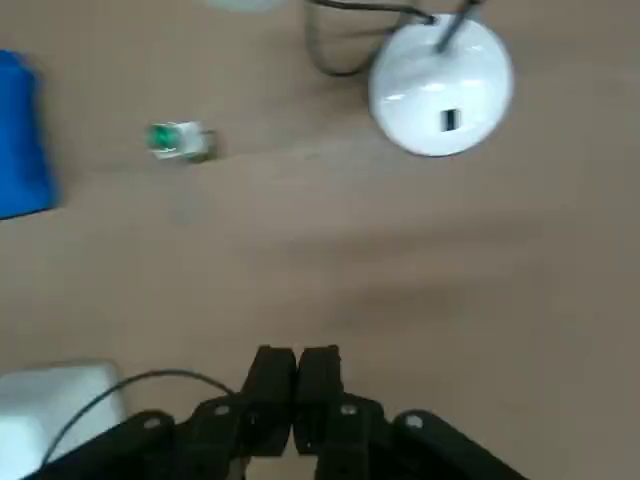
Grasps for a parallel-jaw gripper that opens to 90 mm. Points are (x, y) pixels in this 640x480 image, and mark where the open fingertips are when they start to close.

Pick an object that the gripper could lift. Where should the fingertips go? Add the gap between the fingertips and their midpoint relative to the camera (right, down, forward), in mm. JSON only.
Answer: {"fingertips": [[175, 167], [183, 113]], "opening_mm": 55, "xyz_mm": [-145, -104, 389]}

